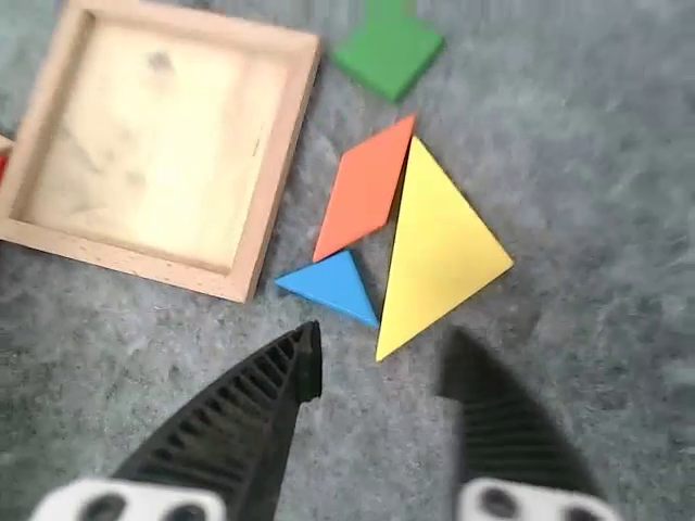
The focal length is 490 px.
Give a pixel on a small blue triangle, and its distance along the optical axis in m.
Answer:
(331,284), 0.204 m

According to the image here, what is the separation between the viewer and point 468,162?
0.212 meters

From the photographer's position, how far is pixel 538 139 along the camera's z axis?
0.689ft

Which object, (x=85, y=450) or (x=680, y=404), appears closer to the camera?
(x=680, y=404)

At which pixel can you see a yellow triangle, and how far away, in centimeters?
(434, 240), 20.8 centimeters

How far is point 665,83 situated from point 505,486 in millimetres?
204

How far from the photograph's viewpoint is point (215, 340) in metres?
0.215

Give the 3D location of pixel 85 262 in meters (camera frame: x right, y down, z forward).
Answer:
(-0.114, 0.003, 0.220)

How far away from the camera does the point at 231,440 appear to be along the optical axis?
0.287 feet

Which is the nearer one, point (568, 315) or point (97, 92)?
point (568, 315)

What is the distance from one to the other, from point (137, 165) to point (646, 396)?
0.782 ft

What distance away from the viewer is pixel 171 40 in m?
0.236

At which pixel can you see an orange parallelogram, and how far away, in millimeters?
[365,187], 213 millimeters

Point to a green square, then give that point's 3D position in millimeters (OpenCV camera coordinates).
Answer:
[388, 52], at (20, -89, 218)

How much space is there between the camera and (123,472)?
0.079m

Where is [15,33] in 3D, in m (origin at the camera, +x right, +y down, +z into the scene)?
(-0.174, -0.118, 0.262)

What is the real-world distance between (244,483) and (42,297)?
0.194 metres

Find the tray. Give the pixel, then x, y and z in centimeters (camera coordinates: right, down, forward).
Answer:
(278, 173), at (-2.7, -3.5, 21.3)

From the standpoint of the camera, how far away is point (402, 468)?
20.1cm

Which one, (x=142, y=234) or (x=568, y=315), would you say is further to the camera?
(x=142, y=234)

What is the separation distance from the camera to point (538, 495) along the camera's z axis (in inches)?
2.84

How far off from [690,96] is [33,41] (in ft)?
1.034
